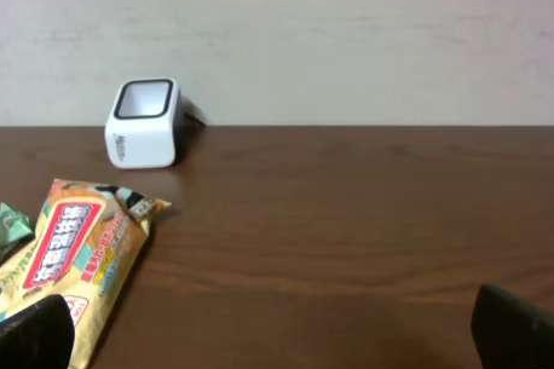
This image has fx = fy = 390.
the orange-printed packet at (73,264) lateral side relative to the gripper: Left
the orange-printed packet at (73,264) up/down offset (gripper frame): Down: 11.0 cm
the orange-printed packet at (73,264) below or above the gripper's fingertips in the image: Above
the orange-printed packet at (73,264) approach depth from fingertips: 17.6 cm
